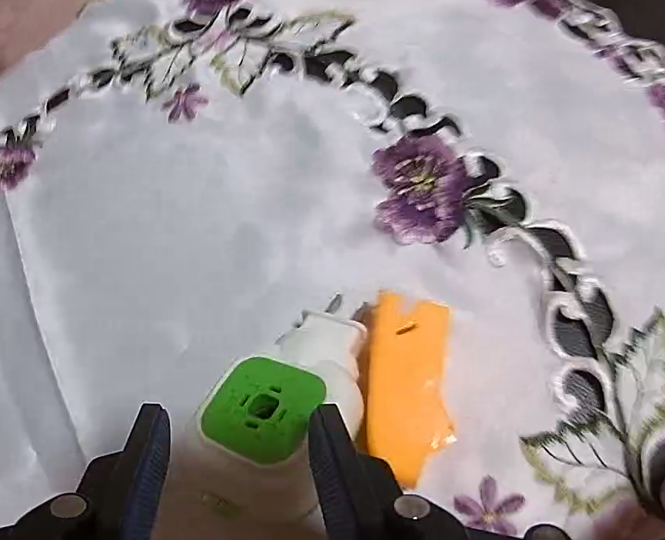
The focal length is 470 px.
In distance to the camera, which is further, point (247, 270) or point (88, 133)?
point (88, 133)

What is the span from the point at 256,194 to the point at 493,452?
0.158 m

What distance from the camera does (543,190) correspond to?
209 millimetres

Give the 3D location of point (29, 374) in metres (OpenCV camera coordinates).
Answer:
(-0.152, 0.053, 0.199)

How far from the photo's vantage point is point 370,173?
22.4 centimetres

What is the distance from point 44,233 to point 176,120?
0.103 metres

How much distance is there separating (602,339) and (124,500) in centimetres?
18.4

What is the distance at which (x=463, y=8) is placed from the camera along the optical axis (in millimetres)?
272

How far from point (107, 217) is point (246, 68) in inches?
4.87

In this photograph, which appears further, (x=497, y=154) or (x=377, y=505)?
(x=497, y=154)

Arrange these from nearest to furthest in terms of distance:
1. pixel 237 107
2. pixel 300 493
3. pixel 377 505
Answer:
pixel 377 505 → pixel 300 493 → pixel 237 107

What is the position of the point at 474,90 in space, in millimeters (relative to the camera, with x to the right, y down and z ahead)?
(82, -98, 240)

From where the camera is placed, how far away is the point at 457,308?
0.625 feet

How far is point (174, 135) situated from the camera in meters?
0.253

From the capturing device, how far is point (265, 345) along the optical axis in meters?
0.194

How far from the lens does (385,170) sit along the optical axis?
0.224 m

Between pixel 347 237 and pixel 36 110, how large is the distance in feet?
0.846

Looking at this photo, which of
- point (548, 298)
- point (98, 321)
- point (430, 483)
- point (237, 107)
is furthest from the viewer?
point (237, 107)

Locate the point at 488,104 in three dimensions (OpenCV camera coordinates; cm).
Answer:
(8.7, -8.8, 23.5)

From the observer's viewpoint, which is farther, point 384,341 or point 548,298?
point 548,298

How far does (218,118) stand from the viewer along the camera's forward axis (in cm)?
25.3

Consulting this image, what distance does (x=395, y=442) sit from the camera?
14.7 cm

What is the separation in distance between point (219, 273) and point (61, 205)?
0.117 meters
